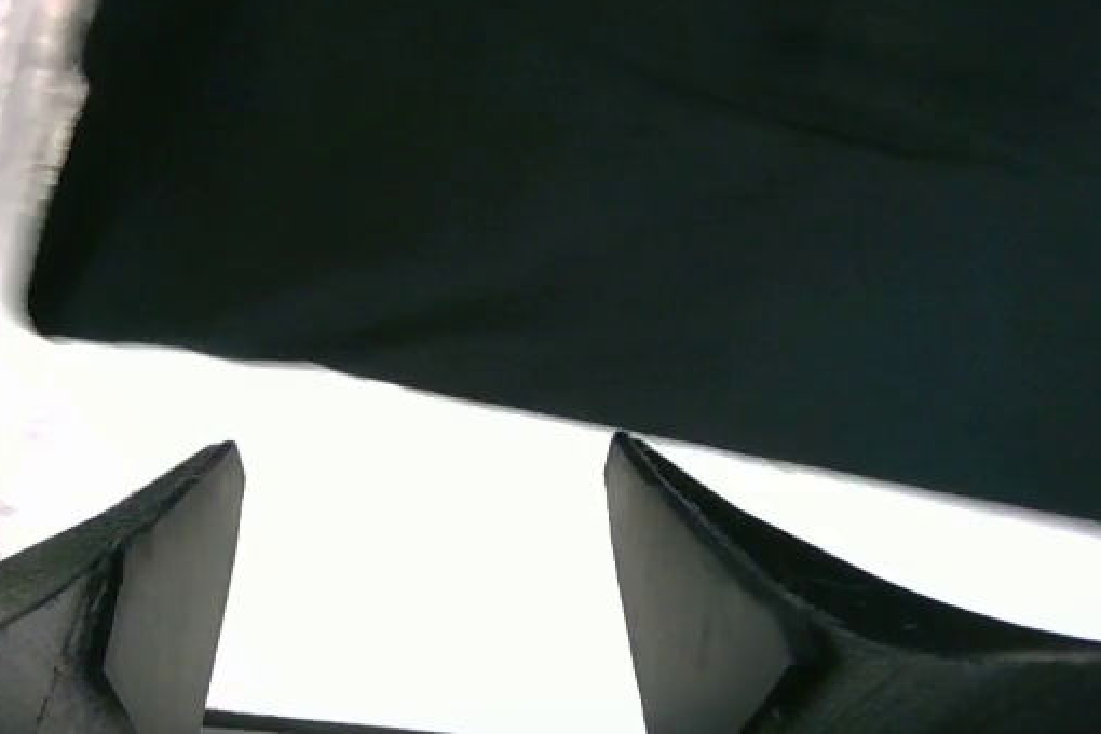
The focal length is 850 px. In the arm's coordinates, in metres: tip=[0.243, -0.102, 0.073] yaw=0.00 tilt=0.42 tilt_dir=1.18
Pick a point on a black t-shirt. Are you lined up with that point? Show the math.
Black t-shirt: at (590, 117)
Going straight down, the gripper lands at: (383, 336)
Offset right in the image: about 0.043 m
Offset up in the image: about 0.049 m
Image right, in the arm's axes = (cos(yaw), sin(yaw)) = (cos(0.00), sin(0.00)) = (1.000, 0.000)
Image up, in the arm's axes = (-sin(yaw), cos(yaw)) = (0.000, 1.000)
Move = offset right * image right + offset up * image up = 0.043 * (1.000, 0.000) + 0.049 * (0.000, 1.000) = (0.043, 0.049) m
Target = tip + move = (0.243, -0.102) + (0.043, 0.049) = (0.286, -0.053) m
Distance to move = sqrt(0.043^2 + 0.049^2) = 0.065 m
Lined up (within 0.02 m)? 0.065 >= 0.02, so no
